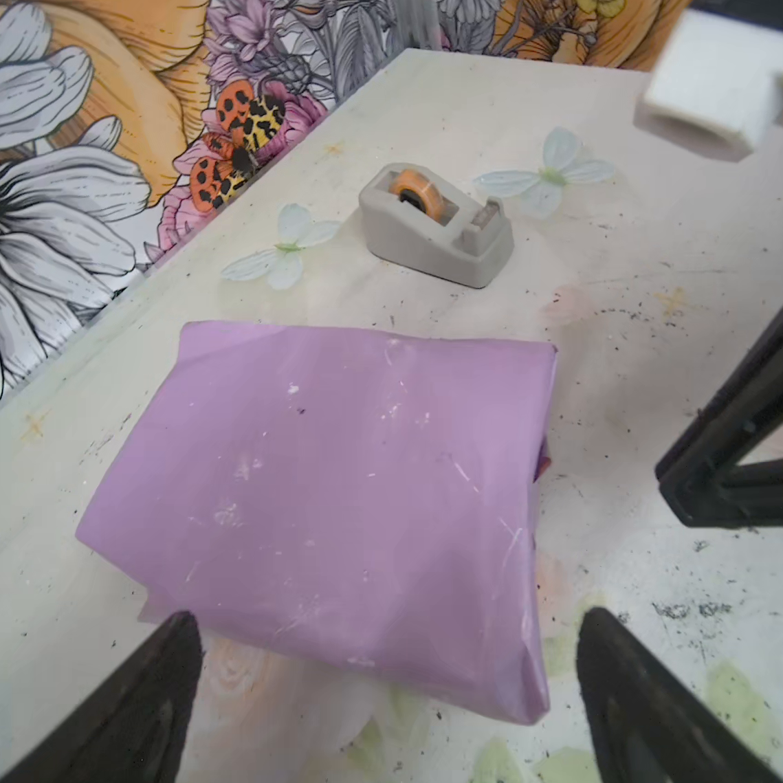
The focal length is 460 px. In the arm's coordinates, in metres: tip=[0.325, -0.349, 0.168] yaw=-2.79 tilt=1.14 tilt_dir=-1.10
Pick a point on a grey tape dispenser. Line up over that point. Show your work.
Grey tape dispenser: at (437, 227)
Spot straight below the gripper: (443, 686)
Error right in the image ~ 0.011 m
Error up in the image ~ 0.273 m
Image right, in the arm's axes = (cos(yaw), sin(yaw)) = (cos(-2.79), sin(-2.79)) = (-0.939, -0.344)
Image up, in the arm's axes = (-sin(yaw), cos(yaw)) = (0.344, -0.939)
Move = error right * image right + error up * image up = 0.011 * (-0.939, -0.344) + 0.273 * (0.344, -0.939) = (0.084, -0.260) m
Goal = tip + move = (0.325, -0.349) + (0.084, -0.260) = (0.409, -0.609) m
Length of the move = sqrt(0.084**2 + (-0.260)**2) = 0.273 m
Lined up before moving (within 0.02 m)? 0.273 >= 0.02, so no
